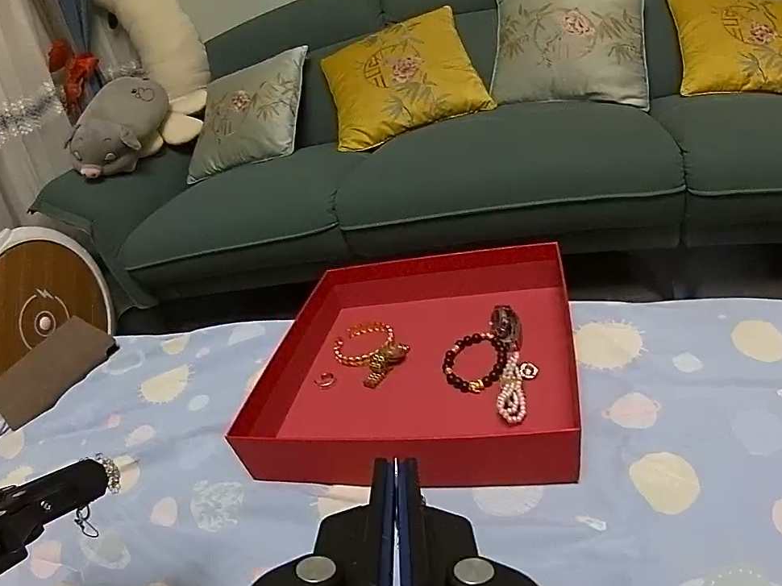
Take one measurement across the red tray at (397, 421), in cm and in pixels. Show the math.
Physical size: about 25.6 cm
Edges: (260, 376), (575, 362)
Size in pixels = sqrt((575 - 260)^2 + (376 - 362)^2) = 315 px
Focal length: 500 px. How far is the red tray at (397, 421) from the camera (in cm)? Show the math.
Depth = focal length * physical size / size in pixels = 500 * 25.6 / 315 = 40.6 cm
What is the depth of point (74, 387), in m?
0.567
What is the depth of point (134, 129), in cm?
123.8
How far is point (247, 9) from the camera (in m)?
1.506
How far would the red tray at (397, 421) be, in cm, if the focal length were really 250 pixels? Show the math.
Depth = focal length * physical size / size in pixels = 250 * 25.6 / 315 = 20.3 cm
